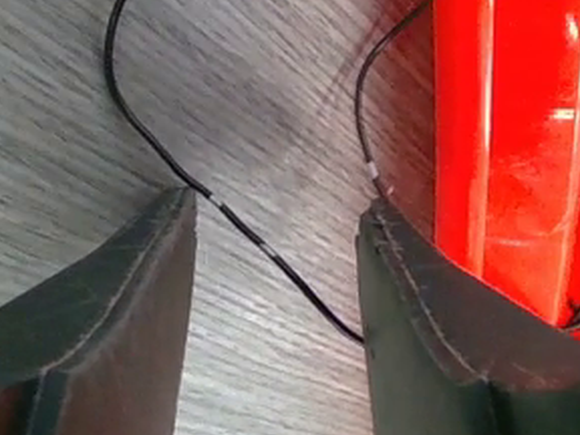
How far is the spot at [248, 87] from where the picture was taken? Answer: Looking through the camera, the spot at [248, 87] is about 5.9 inches away.
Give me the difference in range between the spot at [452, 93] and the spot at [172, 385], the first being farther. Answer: The additional distance from the camera to the spot at [452, 93], beyond the spot at [172, 385], is 0.8 inches.
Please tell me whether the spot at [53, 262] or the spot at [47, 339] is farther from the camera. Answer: When the spot at [53, 262] and the spot at [47, 339] are compared by camera distance, the farther is the spot at [53, 262].
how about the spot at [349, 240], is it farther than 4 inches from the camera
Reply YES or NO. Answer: YES
